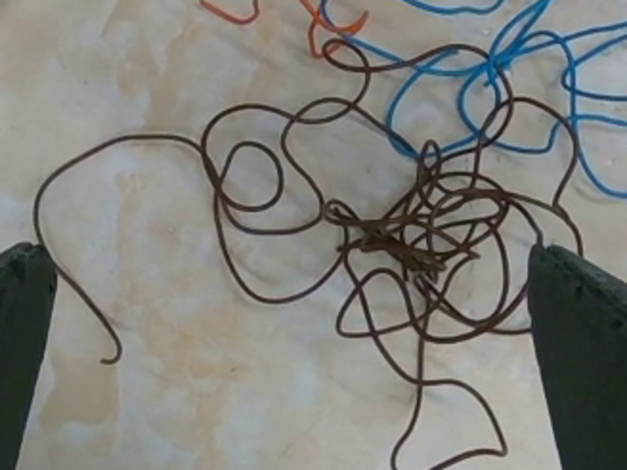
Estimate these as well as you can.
pixel (232, 241) distance from pixel (589, 409) (inches): 8.1
pixel (295, 10) distance from lens (inches): 12.3
pixel (138, 396) / pixel (98, 94) distance (inches): 4.6
pixel (513, 193) depth value (inches): 11.4
